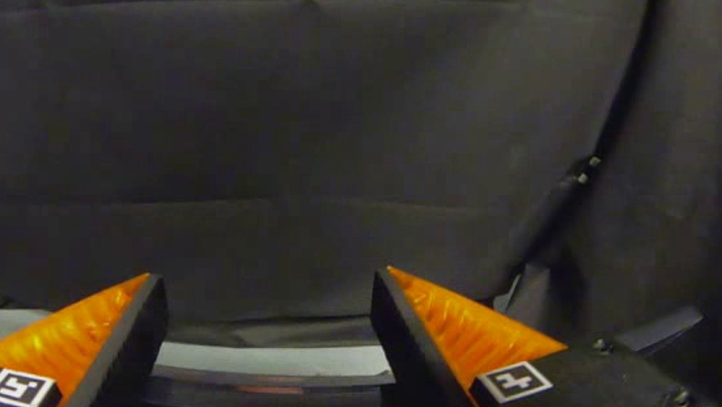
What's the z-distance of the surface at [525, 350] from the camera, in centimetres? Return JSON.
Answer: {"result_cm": 10.8}
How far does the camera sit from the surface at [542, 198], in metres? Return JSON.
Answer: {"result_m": 0.843}
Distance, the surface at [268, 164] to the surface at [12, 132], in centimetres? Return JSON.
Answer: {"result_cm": 40.6}
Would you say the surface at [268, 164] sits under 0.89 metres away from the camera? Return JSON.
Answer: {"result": true}
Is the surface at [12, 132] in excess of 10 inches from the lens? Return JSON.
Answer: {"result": true}
